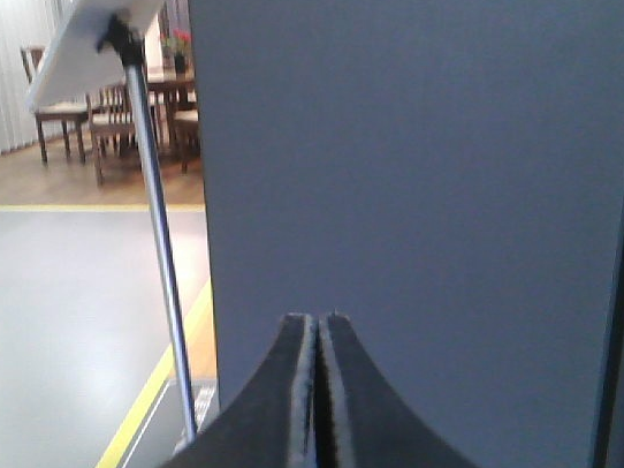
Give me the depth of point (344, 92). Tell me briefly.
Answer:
The z-distance from the camera to point (344, 92) is 0.470 m.
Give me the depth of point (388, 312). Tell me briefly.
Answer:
The z-distance from the camera to point (388, 312) is 0.540 m.
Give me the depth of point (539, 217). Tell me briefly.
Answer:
The z-distance from the camera to point (539, 217) is 0.504 m.
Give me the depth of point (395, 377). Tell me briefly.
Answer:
The z-distance from the camera to point (395, 377) is 0.565 m.
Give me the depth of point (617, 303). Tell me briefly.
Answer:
The z-distance from the camera to point (617, 303) is 0.547 m.
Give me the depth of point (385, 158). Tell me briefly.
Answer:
The z-distance from the camera to point (385, 158) is 0.488 m.
